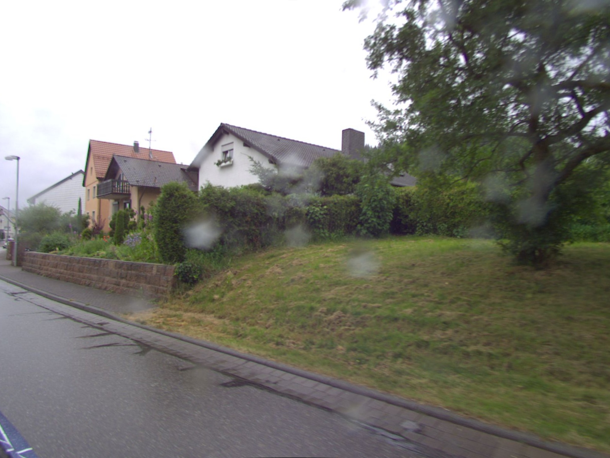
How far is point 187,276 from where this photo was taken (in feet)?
29.2

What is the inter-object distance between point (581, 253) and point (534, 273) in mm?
1453

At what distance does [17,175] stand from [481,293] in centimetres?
2637

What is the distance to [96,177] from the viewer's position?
1604 inches

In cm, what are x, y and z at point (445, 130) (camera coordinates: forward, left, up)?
(577, -211, 143)

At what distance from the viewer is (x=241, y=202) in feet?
33.5

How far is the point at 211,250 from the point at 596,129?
27.7ft

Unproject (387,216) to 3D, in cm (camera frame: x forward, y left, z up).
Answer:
(1394, -298, 45)

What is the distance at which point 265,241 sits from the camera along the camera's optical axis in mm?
11062

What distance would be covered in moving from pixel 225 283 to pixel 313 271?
2068 millimetres

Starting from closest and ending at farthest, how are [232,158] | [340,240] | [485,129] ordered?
[485,129]
[340,240]
[232,158]

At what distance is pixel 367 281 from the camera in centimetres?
727

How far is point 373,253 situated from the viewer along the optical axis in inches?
366

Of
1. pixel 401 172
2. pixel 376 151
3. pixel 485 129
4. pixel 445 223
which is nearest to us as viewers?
pixel 485 129

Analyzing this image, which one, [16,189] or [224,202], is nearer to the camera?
[224,202]

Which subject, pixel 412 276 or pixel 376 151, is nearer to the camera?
pixel 412 276

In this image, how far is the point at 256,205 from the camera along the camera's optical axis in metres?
10.7

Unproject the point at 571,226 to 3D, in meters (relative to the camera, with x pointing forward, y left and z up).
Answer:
(6.32, -4.34, 0.04)

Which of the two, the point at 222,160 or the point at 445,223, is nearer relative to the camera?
the point at 445,223

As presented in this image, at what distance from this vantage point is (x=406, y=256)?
27.6 feet

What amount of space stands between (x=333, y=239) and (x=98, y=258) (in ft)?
27.1

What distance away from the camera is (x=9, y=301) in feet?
31.7

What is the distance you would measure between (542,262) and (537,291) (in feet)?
4.03
